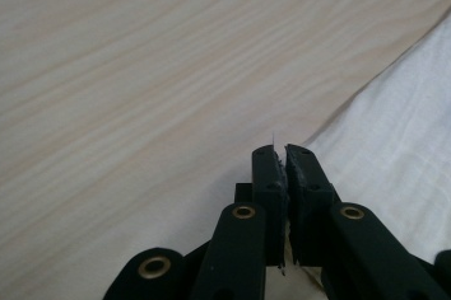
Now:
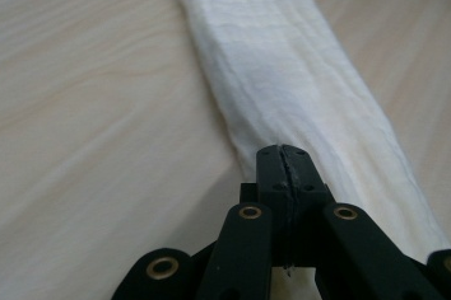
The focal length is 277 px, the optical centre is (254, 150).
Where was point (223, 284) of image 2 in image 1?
on the gripper
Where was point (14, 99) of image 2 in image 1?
[218, 140]
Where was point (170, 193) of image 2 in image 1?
hidden
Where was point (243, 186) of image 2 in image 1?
on the gripper
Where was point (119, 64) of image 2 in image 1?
[301, 110]
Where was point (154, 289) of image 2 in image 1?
on the gripper
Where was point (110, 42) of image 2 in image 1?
[290, 87]
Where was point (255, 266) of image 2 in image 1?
on the gripper
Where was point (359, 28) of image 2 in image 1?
out of view
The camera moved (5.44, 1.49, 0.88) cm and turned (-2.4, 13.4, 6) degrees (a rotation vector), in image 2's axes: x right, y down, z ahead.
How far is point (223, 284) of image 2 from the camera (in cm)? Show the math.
Match in image 1: it moves with the camera, so can't triangulate
Depth by eye ≈ 5.0 cm
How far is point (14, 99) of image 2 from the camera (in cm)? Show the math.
Match in image 1: (218, 140)
Lens distortion: small
With the camera's turn undone = (218, 140) rotated by (2.4, -13.4, -6) degrees = (147, 135)
Shift in x = 147 − 14 = 133 px
Pixels from centre = 147 − 254 = -107 px
Depth = (focal length × move right − pixels from centre × move ahead) ÷ shift = (277 × 5.44 − (-107) × 0.88) ÷ 133 = (1506.88 − (-94.16)) ÷ 133 = 1601.04 ÷ 133 = 12.0 cm
